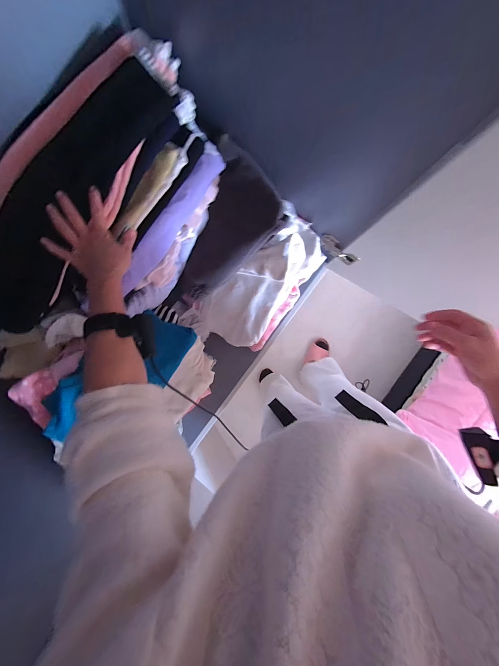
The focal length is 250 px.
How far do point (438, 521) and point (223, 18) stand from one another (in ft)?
2.432

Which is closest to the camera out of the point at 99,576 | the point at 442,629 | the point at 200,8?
the point at 442,629

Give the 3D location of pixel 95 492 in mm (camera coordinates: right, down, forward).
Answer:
(-128, 132, 210)

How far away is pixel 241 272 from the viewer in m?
0.593

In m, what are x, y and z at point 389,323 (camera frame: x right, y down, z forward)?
(0.658, -0.043, 1.187)

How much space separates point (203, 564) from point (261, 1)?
0.749 m

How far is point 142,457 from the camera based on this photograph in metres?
0.230

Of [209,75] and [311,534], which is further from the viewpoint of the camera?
[209,75]

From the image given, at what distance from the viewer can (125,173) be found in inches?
16.63

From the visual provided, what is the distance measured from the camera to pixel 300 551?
17.1 centimetres

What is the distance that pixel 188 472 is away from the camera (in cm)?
27.5

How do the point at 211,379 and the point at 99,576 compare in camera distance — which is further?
the point at 211,379

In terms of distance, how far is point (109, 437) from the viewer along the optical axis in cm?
23.7

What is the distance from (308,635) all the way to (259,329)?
1.669 feet

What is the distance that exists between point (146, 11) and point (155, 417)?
651 mm

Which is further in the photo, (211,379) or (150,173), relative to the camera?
(211,379)

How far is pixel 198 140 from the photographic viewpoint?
456mm

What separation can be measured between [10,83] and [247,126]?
17.05 inches

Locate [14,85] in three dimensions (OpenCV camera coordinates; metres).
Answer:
(-0.426, -0.448, 0.459)

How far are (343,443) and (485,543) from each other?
124mm

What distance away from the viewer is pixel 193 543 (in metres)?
0.182

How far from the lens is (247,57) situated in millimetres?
470

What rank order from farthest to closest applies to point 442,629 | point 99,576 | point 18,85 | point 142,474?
point 18,85
point 142,474
point 99,576
point 442,629
